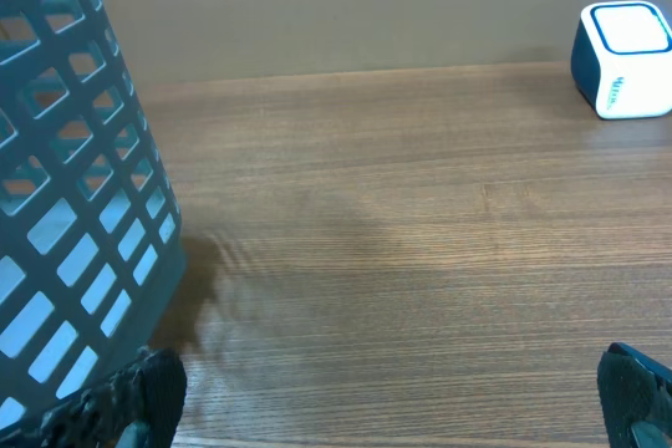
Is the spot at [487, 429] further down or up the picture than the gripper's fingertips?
down
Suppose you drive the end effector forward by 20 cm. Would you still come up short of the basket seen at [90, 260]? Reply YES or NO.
NO
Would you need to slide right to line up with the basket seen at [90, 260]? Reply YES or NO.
NO
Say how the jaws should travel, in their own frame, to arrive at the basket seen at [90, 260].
left 15.5 cm, down 3.5 cm, forward 10.5 cm
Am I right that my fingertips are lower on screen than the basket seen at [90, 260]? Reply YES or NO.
YES
